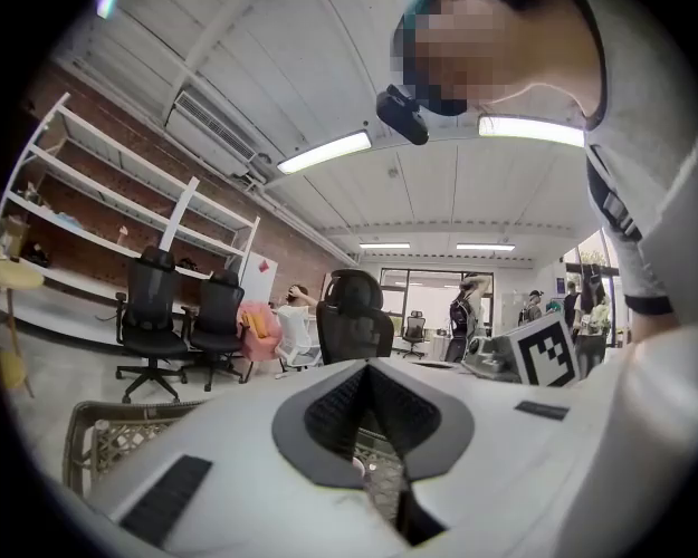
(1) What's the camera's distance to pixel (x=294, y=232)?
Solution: Approx. 347 cm
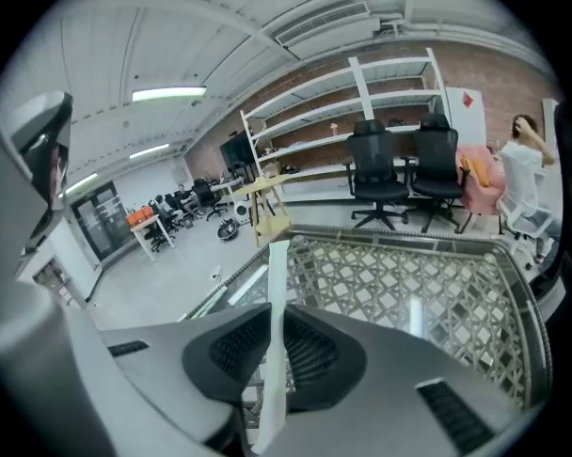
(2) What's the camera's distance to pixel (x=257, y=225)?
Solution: Approx. 149 cm
